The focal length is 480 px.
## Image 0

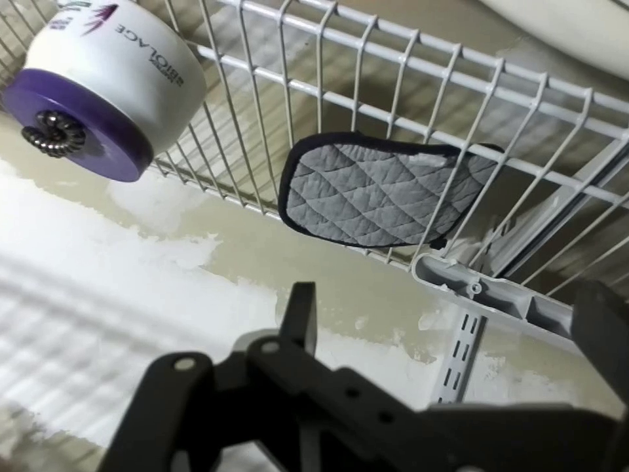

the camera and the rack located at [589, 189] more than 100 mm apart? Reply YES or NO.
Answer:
YES
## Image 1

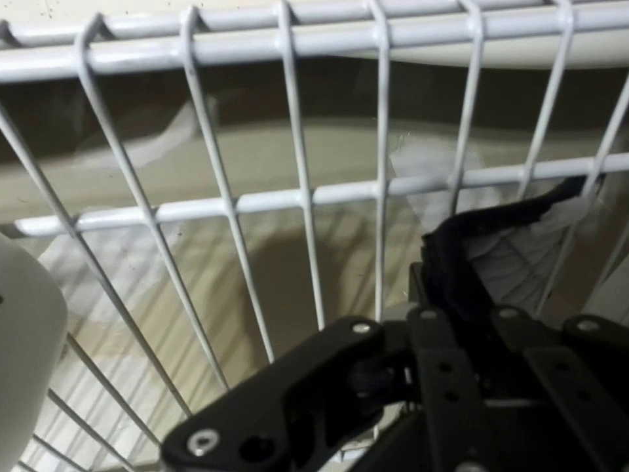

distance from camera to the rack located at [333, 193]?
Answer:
~156 mm
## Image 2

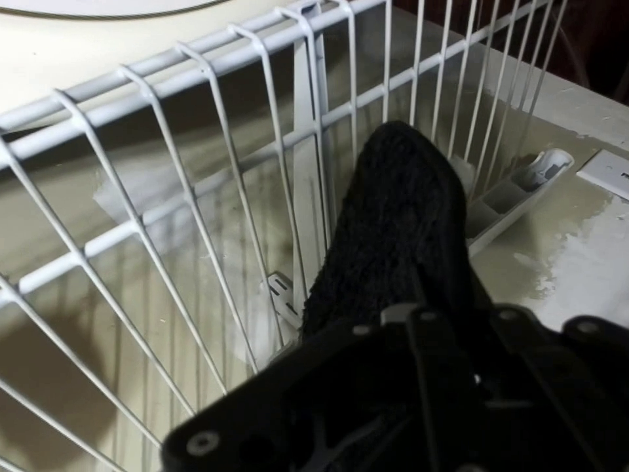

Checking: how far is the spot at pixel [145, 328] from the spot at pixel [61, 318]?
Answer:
~87 mm
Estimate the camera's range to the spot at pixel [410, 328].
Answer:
~121 mm
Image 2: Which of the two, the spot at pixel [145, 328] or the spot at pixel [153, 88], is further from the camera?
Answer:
the spot at pixel [145, 328]
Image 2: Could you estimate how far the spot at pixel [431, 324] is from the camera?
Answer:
~121 mm
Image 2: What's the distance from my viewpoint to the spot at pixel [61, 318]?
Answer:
~532 mm
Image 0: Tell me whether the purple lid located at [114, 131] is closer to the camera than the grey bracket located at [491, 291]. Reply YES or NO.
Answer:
YES
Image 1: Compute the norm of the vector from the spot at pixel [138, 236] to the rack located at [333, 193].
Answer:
~439 mm
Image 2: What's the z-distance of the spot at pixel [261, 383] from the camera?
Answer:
~102 mm
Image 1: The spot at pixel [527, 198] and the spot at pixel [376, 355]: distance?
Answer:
~87 mm
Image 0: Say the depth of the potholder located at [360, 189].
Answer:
~358 mm
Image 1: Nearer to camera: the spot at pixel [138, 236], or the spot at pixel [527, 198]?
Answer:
the spot at pixel [527, 198]
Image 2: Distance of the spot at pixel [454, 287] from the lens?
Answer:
~142 mm
